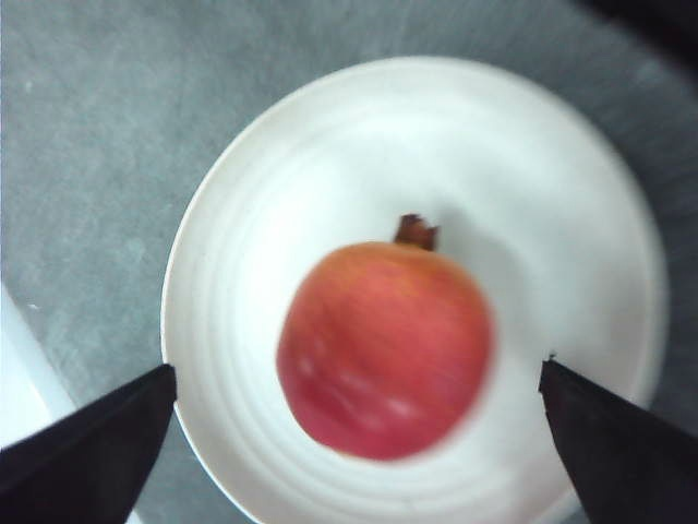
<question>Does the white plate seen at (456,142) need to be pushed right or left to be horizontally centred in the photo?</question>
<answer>left</answer>
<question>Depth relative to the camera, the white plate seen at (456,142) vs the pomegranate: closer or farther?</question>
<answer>farther</answer>
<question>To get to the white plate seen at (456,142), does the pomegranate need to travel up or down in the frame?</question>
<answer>up</answer>
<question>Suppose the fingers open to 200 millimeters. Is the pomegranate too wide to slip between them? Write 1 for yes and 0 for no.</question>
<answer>0</answer>
